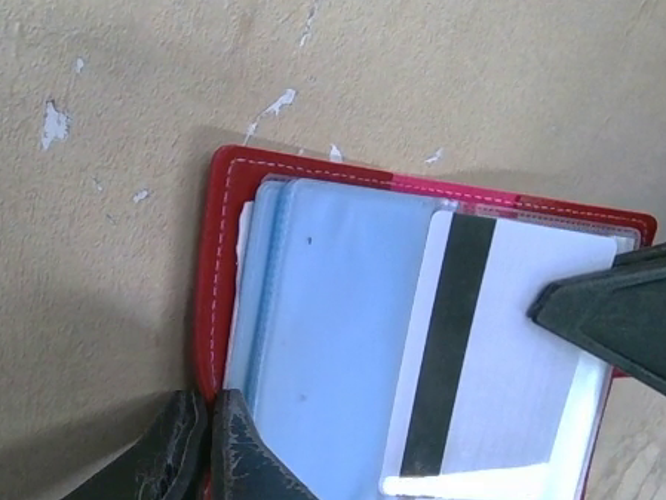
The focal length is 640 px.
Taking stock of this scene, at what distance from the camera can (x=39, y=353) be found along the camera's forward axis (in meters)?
0.122

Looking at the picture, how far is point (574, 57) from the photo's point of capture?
22.3 centimetres

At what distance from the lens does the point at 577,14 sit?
22.0 centimetres

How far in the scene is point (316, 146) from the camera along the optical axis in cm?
16.0

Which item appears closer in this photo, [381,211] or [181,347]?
[181,347]

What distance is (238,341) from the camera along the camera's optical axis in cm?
14.7

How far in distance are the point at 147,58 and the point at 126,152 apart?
0.019m

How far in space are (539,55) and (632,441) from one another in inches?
7.78

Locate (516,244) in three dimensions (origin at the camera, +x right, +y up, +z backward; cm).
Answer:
(5.1, 0.1, -18.8)

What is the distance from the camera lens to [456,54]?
18.7 cm

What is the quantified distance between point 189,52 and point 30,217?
1.87 inches

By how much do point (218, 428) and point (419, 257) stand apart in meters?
0.082

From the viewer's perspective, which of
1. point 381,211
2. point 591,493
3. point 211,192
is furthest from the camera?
point 591,493

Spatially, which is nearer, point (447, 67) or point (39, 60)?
point (39, 60)

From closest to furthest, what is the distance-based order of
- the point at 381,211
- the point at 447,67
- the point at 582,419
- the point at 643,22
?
1. the point at 381,211
2. the point at 447,67
3. the point at 582,419
4. the point at 643,22

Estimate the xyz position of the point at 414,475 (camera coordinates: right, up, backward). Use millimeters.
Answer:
(23, -66, -188)

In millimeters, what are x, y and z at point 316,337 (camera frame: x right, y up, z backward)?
(-5, -22, -159)

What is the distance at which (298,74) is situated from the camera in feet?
0.502

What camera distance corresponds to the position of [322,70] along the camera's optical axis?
0.517 ft

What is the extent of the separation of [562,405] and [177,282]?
13.0 cm

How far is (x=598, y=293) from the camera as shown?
0.619ft

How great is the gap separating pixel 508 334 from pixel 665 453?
0.205 m

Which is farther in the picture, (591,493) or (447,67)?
(591,493)
